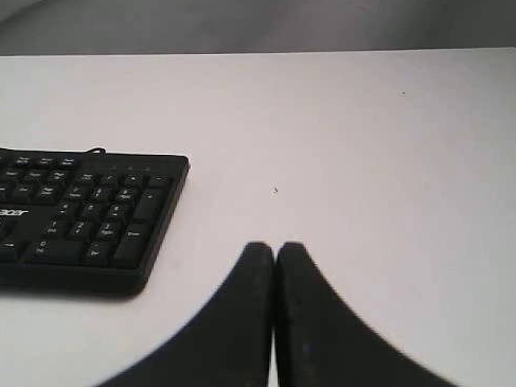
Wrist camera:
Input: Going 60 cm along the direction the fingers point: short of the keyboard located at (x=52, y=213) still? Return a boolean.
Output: false
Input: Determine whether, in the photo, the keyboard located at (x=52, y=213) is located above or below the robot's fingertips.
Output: above
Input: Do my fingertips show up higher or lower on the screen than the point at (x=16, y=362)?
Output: higher
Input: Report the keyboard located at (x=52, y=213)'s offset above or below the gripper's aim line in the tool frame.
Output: 9.4 cm down
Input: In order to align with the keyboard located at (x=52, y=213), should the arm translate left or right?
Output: left
